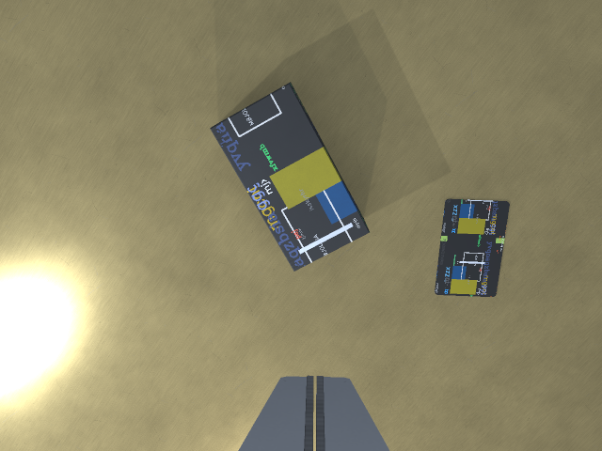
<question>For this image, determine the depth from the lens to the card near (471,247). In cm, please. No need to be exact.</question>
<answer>46cm.</answer>
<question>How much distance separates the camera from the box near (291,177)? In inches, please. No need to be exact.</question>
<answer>16in.</answer>
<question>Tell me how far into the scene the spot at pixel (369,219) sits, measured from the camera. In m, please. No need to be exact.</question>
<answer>0.46m.</answer>
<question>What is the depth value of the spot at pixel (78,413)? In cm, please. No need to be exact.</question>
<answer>51cm.</answer>
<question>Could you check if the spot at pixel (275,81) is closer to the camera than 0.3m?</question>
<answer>No.</answer>
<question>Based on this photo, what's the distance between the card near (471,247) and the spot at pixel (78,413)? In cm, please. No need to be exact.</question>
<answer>39cm.</answer>
